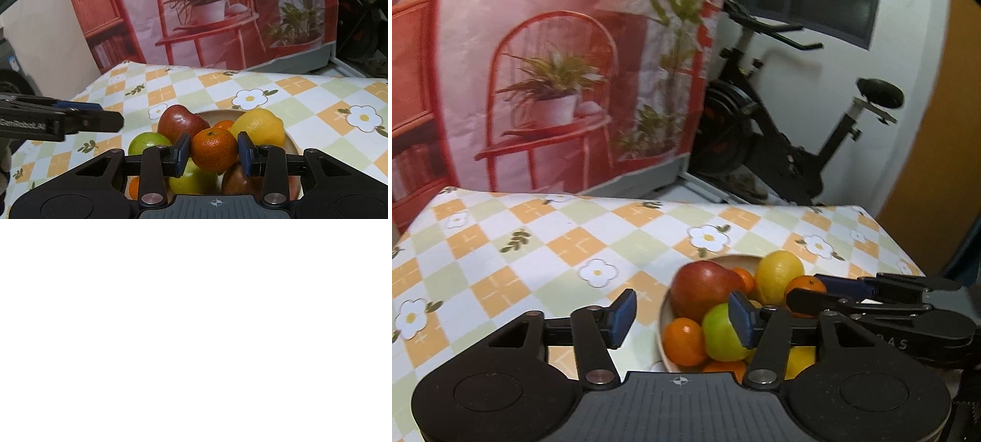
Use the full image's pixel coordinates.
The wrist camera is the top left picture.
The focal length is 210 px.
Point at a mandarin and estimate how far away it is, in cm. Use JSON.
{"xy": [214, 153], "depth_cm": 12.5}
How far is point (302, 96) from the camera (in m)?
0.303
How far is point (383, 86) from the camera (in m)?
0.269
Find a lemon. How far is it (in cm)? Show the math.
Position in the image: (258, 126)
Endpoints: (234, 122), (285, 131)
Apparent span = sqrt((285 - 234)**2 + (131 - 122)**2) = 52 px
Physical span ~ 5.2 cm
Distance = focal length * physical span / apparent span = 210 * 5.2 / 52 = 21.0 cm
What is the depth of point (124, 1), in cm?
69.8
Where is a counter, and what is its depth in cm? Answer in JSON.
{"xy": [349, 88], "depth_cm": 28.9}
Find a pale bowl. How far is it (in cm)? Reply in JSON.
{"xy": [291, 145], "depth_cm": 19.9}
